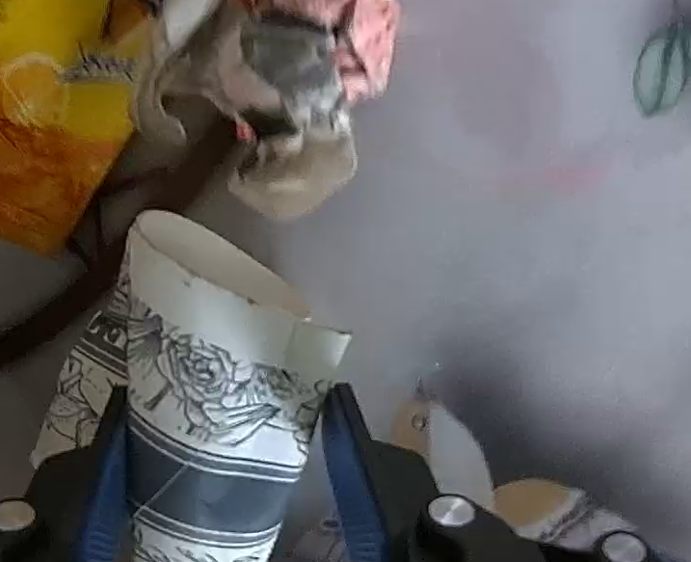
Find the distance between the spot at (364,552) and the camera. Round it. 0.08 m
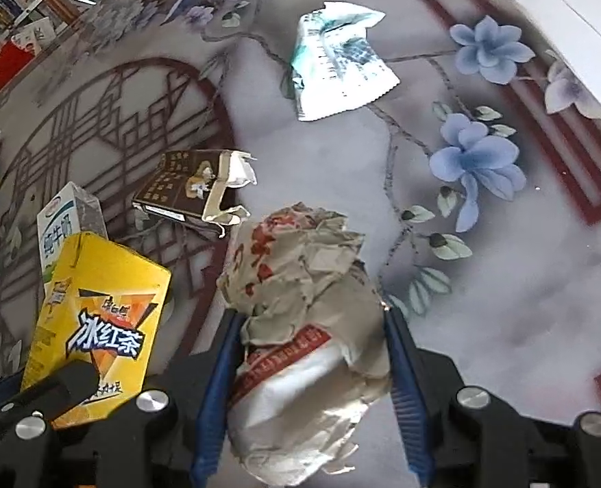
Find the distance between the spot at (544,268) and the camera. Round it. 0.19 m
